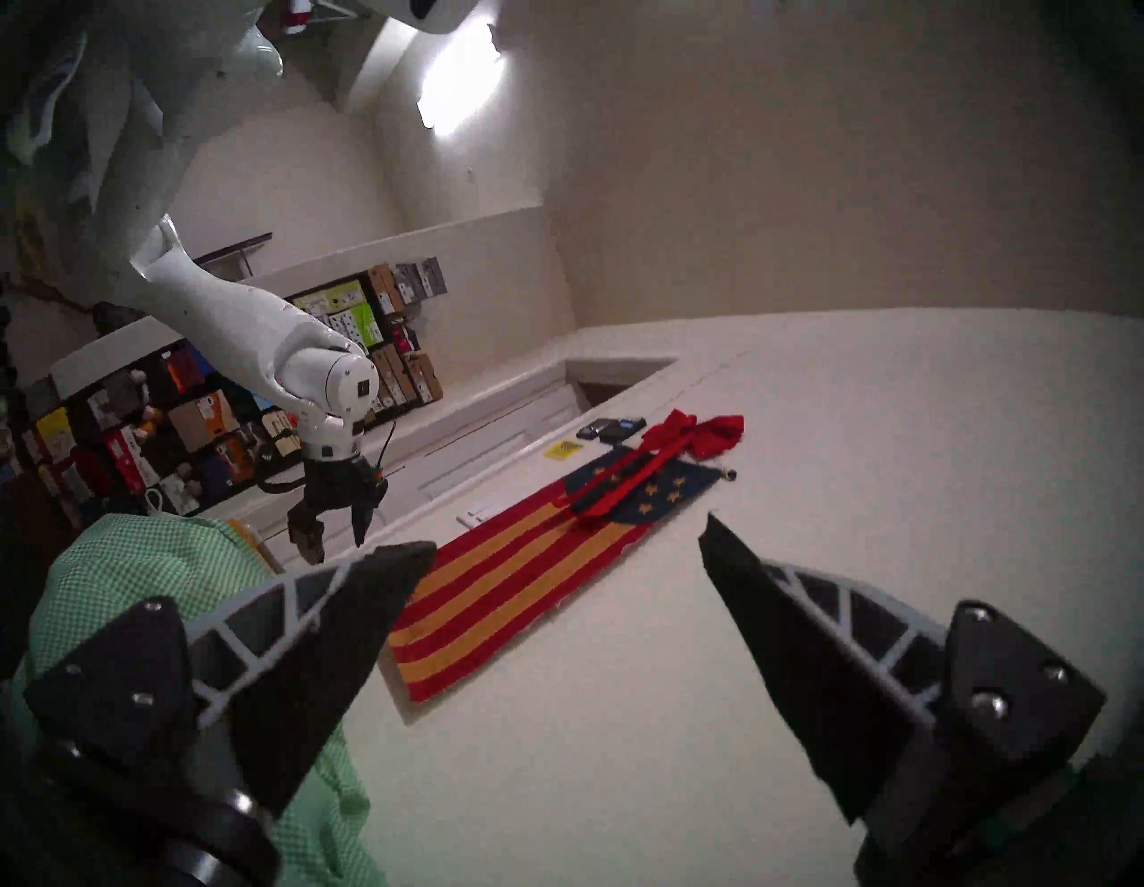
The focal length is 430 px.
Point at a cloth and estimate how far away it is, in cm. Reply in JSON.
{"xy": [502, 574], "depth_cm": 80.3}
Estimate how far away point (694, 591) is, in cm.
65.1
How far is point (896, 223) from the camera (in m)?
1.385
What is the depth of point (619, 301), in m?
2.571
